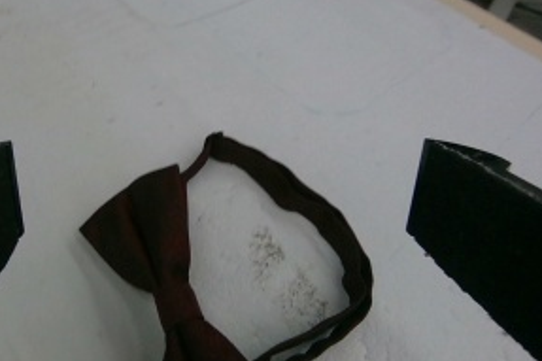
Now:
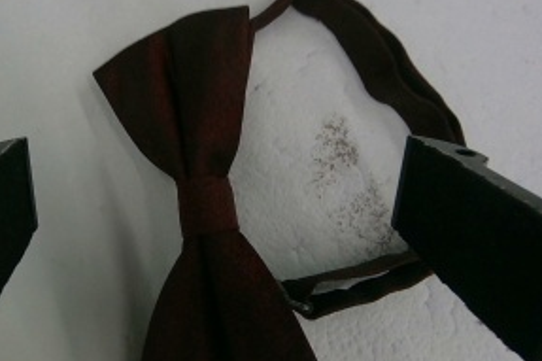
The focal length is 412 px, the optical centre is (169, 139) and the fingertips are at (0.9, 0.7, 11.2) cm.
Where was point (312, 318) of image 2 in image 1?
out of view
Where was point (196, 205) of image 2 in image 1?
[169, 304]
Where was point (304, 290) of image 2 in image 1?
out of view
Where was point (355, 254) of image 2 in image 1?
[301, 327]
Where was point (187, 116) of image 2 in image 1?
[152, 245]
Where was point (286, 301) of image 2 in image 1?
out of view
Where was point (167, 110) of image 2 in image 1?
[136, 245]
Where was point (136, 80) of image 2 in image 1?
[111, 227]
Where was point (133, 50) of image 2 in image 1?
[105, 207]
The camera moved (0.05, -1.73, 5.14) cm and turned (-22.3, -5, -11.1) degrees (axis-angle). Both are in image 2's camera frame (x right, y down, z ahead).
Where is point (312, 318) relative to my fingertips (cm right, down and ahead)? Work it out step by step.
Match in image 1: out of view, so can't triangulate
Depth by eye ≈ 13.2 cm
Right of the camera = (x - centre x) * depth / focal length = (312 - 169) * 13.2 / 412 = 4.6 cm
Down from the camera = (y - centre y) * depth / focal length = (318 - 139) * 13.2 / 412 = 5.7 cm
From the fingertips = (right, down, depth) - fingertips = (4.6, 5.7, 13.2) - (0.9, 0.7, 11.2) = (3.7, 5.0, 2.0) cm
Would closing now pinch that exact spot? no
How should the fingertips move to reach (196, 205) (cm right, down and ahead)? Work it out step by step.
Match in image 1: (169, 304)
Lens distortion: small
Corrected for the turn = (169, 304) rotated by (22.3, 5, 11.1) degrees = (189, 137)
Shift in y = 137 - 205 = -68 px
Pixels from centre = 137 - 139 = -2 px
Depth = (focal length * move down - pixels from centre * move ahead) / shift = (412 * (-1.73) - (-2) * 5.14) / (-68) = (-712.76 - (-10.28)) / (-68) = -702.48 / (-68) = 10.3 cm
Right of the camera = (x - centre x) * depth / focal length = (196 - 169) * 10.3 / 412 = 0.7 cm
Down from the camera = (y - centre y) * depth / focal length = (205 - 139) * 10.3 / 412 = 1.7 cm
From the fingertips = (right, down, depth) - fingertips = (0.7, 1.7, 10.3) - (0.9, 0.7, 11.2) = (-0.2, 1.0, -0.9) cm
Would closing now pinch that exact spot? yes
